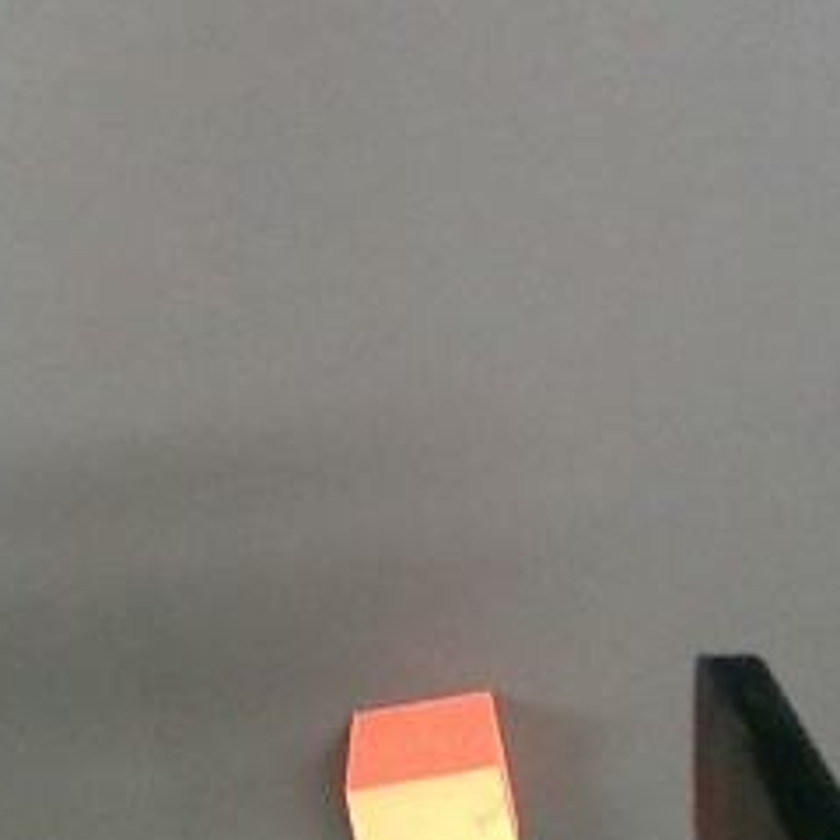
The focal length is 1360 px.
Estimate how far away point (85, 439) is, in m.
0.563
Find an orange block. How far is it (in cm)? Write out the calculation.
Location: (432, 789)
Opposite edges: (355, 826), (513, 800)
Span in pixels = √((513 - 355)² + (826 - 800)²) = 160 px
True span ≈ 6.2 cm
Depth = focal length × true span / span in pixels = 1360 × 6.2 / 160 = 52.7 cm
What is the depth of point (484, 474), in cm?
55.8
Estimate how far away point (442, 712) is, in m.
0.564
